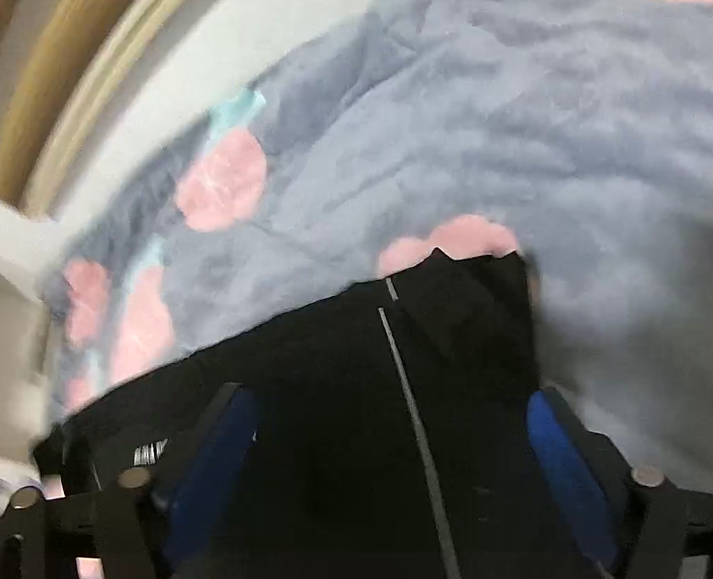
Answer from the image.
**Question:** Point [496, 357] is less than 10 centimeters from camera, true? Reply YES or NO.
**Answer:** NO.

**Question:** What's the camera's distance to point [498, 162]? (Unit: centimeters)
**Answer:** 33.5 centimeters.

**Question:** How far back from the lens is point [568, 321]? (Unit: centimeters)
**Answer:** 26.3 centimeters.

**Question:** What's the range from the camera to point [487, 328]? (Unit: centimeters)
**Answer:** 27.1 centimeters.

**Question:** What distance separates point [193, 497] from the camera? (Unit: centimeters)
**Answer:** 7.8 centimeters.

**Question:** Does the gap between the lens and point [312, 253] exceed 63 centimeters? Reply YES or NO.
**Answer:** NO.

